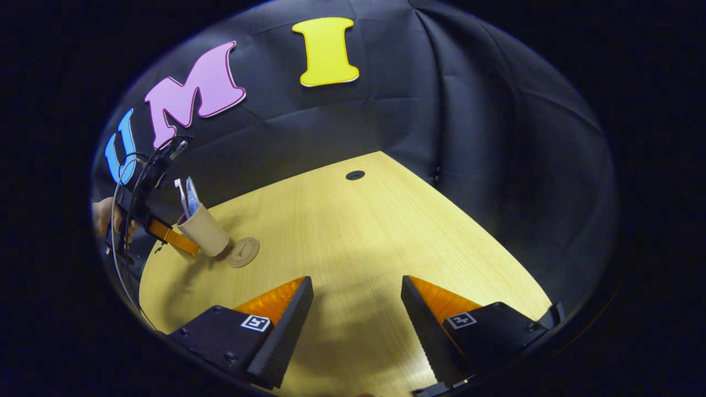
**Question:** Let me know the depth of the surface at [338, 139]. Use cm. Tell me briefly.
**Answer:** The depth of the surface at [338, 139] is 52.7cm.

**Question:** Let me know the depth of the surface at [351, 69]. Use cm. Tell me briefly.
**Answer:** The depth of the surface at [351, 69] is 35.8cm.

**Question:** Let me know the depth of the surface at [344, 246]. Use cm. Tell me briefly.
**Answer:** The depth of the surface at [344, 246] is 28.3cm.

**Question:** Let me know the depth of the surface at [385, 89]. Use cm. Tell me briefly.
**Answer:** The depth of the surface at [385, 89] is 42.7cm.

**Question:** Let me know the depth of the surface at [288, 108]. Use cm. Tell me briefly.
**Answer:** The depth of the surface at [288, 108] is 40.3cm.

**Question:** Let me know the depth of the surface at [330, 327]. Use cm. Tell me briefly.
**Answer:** The depth of the surface at [330, 327] is 16.4cm.

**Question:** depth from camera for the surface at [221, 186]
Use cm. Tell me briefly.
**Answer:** Looking through the camera, the surface at [221, 186] is about 48.8cm away.

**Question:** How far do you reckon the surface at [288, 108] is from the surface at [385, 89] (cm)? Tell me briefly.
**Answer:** distance from the surface at [288, 108] to the surface at [385, 89] is roughly 29.4cm

